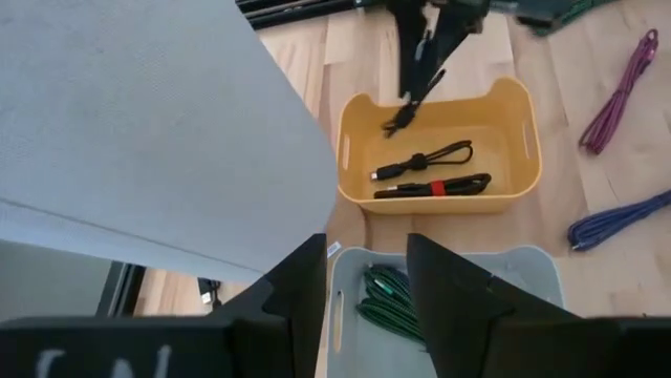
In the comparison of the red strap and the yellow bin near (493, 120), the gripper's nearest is the red strap.
